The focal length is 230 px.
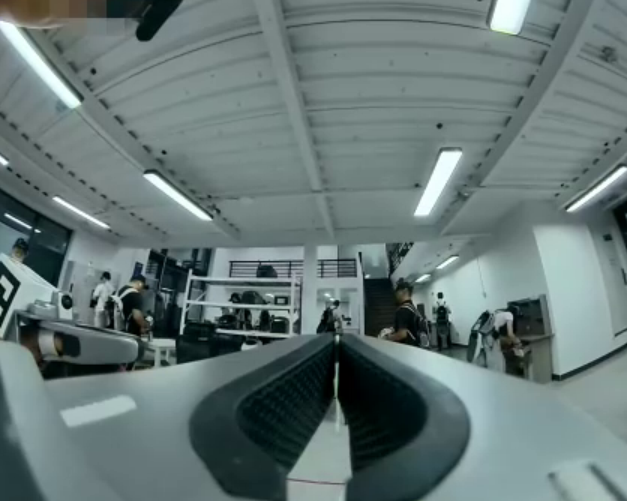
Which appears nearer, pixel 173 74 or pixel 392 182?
pixel 173 74

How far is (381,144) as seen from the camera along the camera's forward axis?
6.981 ft

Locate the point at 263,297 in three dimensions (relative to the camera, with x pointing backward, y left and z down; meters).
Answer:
(-4.216, 0.937, 0.880)

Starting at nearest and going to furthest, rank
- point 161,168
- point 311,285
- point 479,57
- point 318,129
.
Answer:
point 479,57 → point 318,129 → point 161,168 → point 311,285

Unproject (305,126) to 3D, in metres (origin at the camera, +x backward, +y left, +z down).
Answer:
(-1.802, 0.091, -1.068)

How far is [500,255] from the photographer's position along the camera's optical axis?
11.615 ft

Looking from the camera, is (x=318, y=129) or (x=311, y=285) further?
(x=311, y=285)

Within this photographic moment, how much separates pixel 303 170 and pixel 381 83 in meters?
1.377

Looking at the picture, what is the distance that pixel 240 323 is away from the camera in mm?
4070

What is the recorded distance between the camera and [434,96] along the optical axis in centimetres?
150.1

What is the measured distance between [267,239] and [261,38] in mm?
3682

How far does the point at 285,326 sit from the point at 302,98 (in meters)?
3.333

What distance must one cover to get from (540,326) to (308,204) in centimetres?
409.5

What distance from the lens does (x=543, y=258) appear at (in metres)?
2.467

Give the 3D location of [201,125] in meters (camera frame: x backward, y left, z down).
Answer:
(-1.967, 1.138, -1.205)

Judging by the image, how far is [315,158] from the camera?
2288mm

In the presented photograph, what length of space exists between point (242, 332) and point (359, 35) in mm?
4033

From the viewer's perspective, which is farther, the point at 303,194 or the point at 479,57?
the point at 303,194

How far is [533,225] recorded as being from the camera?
2649mm

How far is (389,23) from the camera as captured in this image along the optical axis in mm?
1010

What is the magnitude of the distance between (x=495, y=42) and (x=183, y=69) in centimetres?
241.7

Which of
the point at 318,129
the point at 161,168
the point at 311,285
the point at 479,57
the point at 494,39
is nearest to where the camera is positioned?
the point at 494,39

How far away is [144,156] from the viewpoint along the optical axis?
7.516ft
